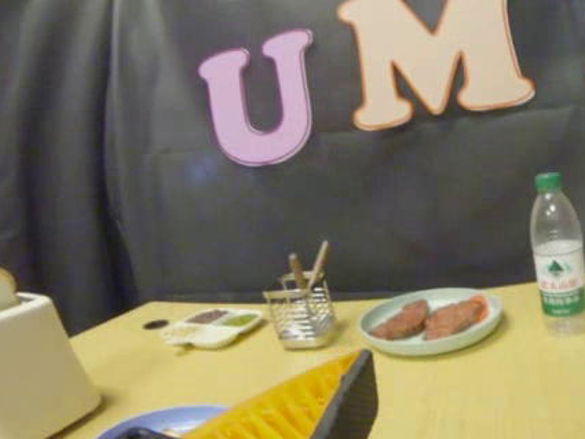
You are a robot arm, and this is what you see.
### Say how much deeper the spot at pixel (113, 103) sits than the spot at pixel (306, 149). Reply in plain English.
Around 0.215 m deeper.

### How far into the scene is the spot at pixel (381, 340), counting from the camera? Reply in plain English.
Roughly 0.597 m from the viewpoint.

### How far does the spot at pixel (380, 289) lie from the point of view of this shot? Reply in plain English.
Around 1.002 m.

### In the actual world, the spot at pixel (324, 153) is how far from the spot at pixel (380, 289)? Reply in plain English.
Looks like 0.371 m.

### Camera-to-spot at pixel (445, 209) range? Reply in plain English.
That's 0.907 m.

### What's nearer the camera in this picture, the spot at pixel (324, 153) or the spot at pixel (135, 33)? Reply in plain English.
The spot at pixel (324, 153), by the look of it.

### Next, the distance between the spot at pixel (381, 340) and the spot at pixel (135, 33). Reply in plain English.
It's about 1.206 m.

